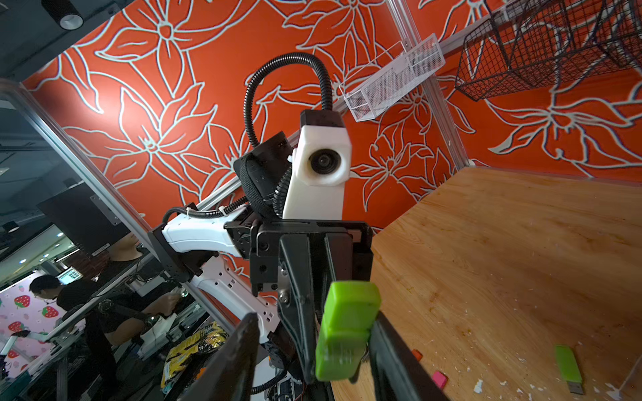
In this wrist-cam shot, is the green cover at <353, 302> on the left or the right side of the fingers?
right
